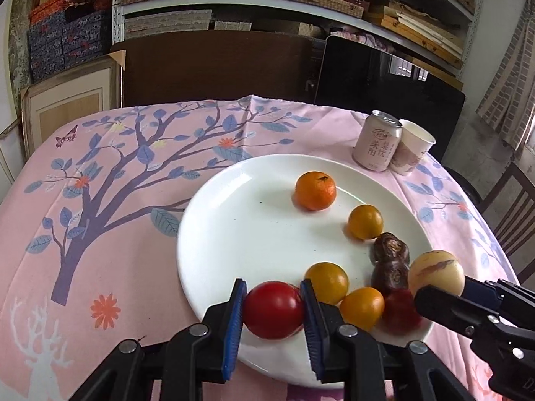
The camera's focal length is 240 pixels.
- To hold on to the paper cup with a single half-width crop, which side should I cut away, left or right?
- Left.
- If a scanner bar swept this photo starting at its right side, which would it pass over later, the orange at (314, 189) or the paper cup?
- The orange.
